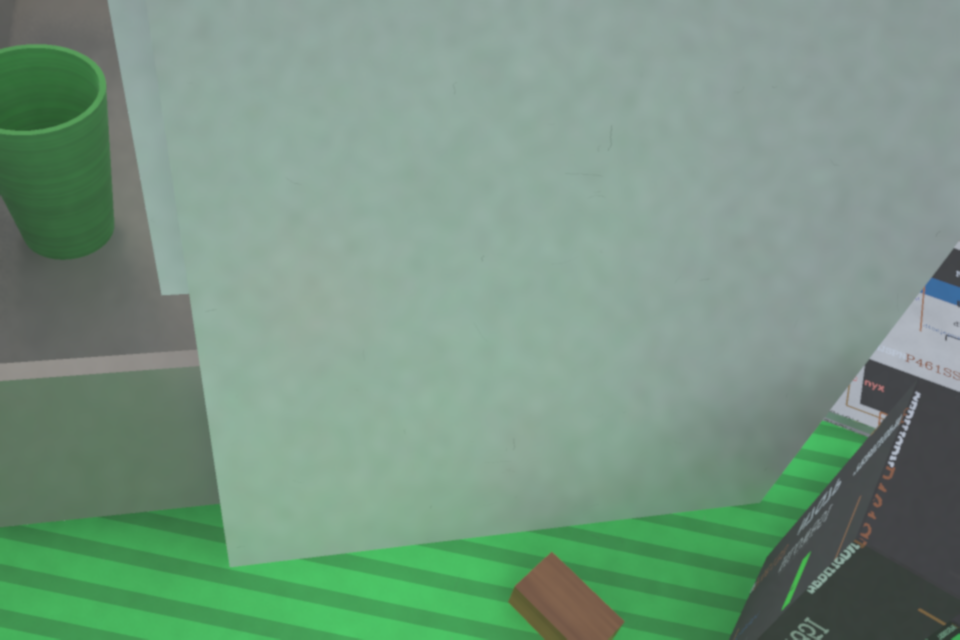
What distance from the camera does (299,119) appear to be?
0.26 meters

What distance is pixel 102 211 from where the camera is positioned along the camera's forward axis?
0.53 meters

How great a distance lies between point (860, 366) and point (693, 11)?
0.23 m

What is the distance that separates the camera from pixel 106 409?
0.38 m

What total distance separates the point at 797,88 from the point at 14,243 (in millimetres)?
437

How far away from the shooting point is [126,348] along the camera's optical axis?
505 millimetres

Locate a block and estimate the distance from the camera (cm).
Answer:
[563,604], 44.9 cm

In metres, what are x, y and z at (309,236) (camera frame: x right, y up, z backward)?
(-0.052, 0.025, -0.292)

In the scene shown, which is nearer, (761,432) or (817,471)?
(761,432)

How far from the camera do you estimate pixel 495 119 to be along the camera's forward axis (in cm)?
27.0

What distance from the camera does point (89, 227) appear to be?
524 mm

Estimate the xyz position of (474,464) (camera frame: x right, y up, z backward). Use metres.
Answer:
(-0.002, -0.064, -0.426)

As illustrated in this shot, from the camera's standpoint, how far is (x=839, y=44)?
10.75 inches

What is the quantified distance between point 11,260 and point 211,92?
344 mm

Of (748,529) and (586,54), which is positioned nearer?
(586,54)

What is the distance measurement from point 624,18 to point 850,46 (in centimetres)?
7.2

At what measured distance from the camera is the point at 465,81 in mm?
258
